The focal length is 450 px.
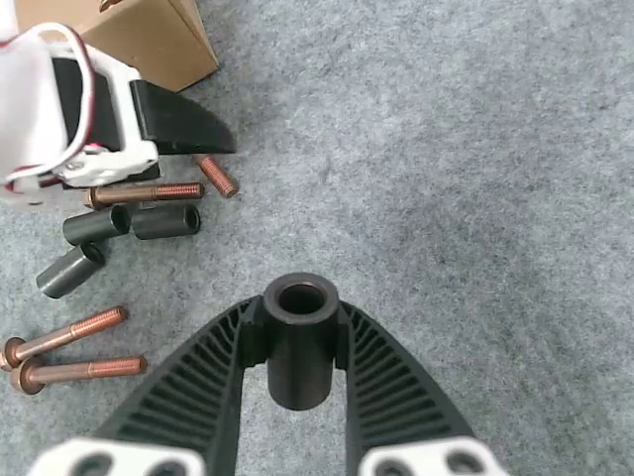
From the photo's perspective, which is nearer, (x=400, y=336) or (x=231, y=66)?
(x=400, y=336)

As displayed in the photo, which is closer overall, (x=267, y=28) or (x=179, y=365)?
(x=179, y=365)

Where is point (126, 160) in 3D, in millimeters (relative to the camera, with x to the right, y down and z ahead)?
(-76, -30, 171)

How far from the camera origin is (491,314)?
211 millimetres

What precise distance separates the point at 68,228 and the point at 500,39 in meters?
0.271

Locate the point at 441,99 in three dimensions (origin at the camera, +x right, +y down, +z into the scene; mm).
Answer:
(64, -77, 249)

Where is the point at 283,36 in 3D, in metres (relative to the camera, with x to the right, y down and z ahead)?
(-0.027, -0.130, 0.289)

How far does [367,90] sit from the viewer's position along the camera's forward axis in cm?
26.2

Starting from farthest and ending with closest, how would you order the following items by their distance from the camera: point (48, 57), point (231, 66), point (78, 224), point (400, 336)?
point (231, 66), point (78, 224), point (400, 336), point (48, 57)

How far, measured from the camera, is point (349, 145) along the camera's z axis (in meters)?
0.255

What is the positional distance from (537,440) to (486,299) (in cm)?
6.3

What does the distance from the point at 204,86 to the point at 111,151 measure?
140 mm

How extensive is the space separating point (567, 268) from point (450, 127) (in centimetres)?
9.3

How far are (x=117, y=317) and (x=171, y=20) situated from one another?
0.167 metres

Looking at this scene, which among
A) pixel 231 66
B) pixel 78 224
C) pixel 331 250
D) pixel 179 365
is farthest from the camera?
pixel 231 66

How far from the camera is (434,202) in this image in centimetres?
23.4

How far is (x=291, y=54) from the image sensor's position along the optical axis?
0.928 ft

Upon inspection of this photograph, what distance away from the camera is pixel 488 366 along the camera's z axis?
20.5 cm

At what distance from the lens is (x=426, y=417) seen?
3.35 inches

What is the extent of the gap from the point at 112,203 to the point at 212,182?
0.062 metres

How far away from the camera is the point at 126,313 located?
0.257 meters

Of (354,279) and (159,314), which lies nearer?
(354,279)

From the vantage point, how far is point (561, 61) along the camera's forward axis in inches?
9.41
